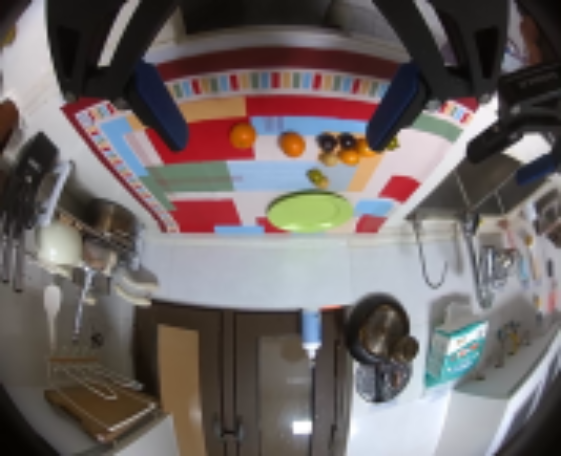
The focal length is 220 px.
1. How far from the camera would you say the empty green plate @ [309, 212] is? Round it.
57cm.
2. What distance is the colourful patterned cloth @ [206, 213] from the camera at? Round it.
59cm.
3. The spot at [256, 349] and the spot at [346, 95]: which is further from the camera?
The spot at [256, 349].
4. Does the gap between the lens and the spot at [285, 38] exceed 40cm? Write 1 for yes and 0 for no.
0
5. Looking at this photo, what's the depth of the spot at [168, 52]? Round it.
18cm.
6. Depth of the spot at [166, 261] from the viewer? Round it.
64cm.
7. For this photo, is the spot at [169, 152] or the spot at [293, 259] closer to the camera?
The spot at [169, 152].
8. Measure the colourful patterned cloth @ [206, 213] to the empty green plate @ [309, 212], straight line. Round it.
29cm.
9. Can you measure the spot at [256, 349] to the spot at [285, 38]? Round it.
75cm.
